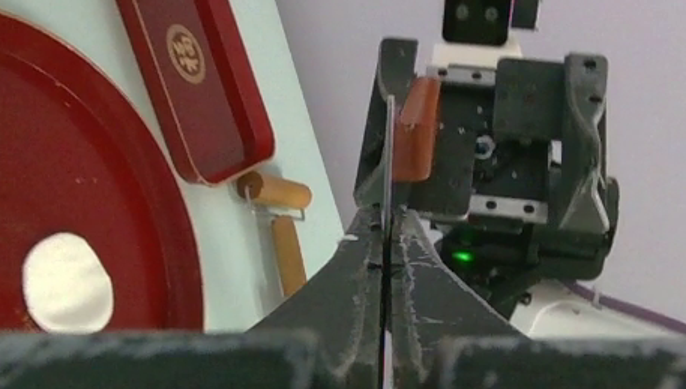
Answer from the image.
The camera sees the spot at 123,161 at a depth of 47.8 cm.
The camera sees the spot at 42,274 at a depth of 39.1 cm.
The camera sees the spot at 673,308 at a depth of 78.4 cm.
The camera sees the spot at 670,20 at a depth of 73.2 cm.
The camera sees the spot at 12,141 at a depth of 39.6 cm.
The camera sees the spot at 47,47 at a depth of 41.4 cm.
